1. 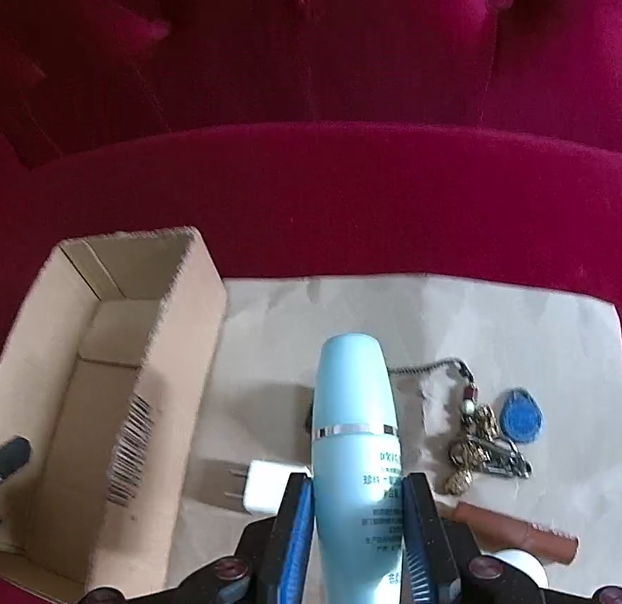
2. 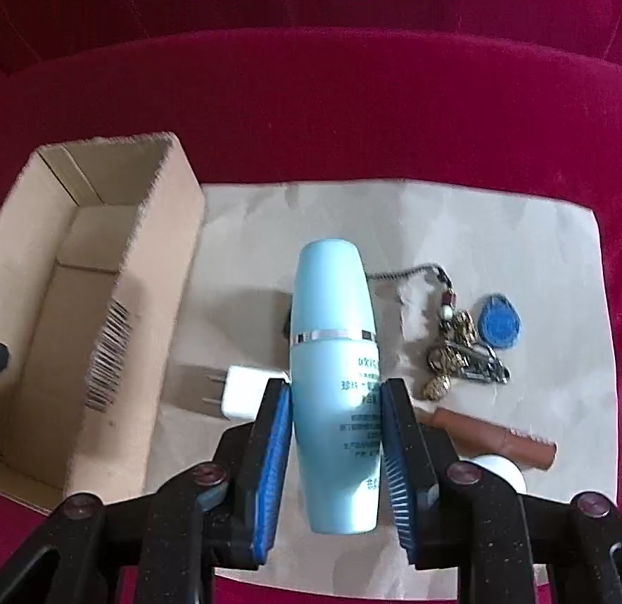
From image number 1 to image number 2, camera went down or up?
down
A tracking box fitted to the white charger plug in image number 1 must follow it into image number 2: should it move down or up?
up
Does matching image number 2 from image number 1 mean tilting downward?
yes
